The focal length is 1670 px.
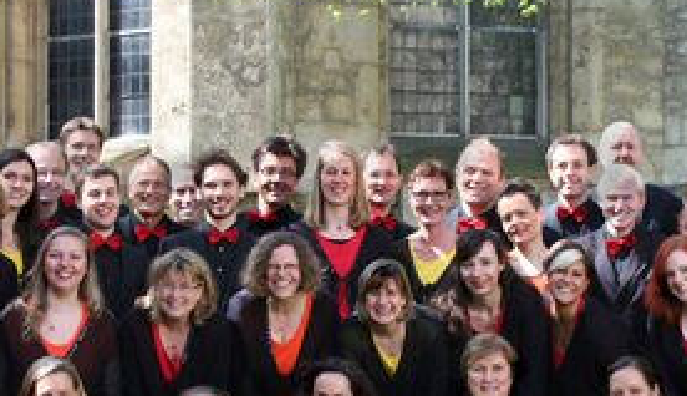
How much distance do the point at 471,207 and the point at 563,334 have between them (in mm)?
969

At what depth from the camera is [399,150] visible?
1386cm

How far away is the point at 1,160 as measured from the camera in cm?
811

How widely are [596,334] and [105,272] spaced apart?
239 centimetres

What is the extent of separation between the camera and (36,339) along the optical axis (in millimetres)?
7343

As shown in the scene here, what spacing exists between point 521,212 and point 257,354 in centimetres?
141

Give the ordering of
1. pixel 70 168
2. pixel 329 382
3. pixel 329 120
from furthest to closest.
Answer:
1. pixel 329 120
2. pixel 70 168
3. pixel 329 382

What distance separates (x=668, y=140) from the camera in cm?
1395

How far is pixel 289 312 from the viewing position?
7651 millimetres

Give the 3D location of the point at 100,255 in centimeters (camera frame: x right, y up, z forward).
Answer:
(-118, -28, 815)

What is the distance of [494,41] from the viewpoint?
14336 mm

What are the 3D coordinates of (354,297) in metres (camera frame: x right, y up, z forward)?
(0.05, -0.48, 7.97)

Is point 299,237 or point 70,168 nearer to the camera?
point 299,237

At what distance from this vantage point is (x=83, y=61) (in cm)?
1430

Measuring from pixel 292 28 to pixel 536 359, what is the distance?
6.09 meters

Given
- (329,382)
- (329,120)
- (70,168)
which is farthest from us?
(329,120)

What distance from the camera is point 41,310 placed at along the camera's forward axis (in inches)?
290

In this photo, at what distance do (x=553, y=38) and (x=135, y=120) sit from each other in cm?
359

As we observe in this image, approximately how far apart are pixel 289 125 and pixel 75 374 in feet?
20.5

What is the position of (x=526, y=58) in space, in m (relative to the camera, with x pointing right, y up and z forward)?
(1.58, 1.20, 14.38)

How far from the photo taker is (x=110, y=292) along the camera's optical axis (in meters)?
8.13

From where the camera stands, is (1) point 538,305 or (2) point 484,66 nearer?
(1) point 538,305
